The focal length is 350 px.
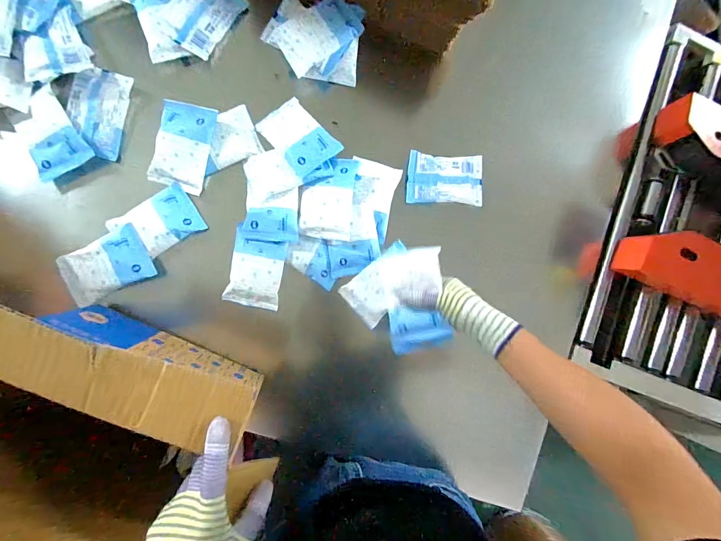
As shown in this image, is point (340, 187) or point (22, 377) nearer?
point (22, 377)

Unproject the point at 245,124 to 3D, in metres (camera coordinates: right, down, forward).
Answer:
(-0.190, -0.241, 0.572)

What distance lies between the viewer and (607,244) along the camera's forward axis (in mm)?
672

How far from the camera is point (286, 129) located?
56.6 cm

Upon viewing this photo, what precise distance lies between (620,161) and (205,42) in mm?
808

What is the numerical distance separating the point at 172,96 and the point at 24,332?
467 millimetres

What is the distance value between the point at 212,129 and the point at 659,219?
865 millimetres

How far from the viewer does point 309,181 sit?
54.9cm

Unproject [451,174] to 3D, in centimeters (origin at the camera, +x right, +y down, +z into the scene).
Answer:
(15.8, -16.7, 60.2)

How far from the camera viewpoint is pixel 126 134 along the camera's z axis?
560mm

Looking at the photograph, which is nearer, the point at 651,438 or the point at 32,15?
the point at 651,438

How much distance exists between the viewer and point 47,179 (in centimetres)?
53.3

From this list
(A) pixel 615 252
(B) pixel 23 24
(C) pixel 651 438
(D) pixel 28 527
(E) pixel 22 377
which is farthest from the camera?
(D) pixel 28 527

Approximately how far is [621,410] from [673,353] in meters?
0.509

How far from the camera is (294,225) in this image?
1.788ft

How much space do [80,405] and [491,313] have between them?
1.413 ft

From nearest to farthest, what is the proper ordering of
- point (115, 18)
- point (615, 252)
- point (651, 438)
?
point (651, 438), point (115, 18), point (615, 252)

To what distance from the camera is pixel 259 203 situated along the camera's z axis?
1.806 ft

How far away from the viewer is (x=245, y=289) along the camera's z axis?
1.808ft

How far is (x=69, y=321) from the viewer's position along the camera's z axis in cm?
44.0

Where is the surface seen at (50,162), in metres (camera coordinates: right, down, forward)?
(-0.473, -0.165, 0.527)

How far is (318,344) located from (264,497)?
0.674 meters
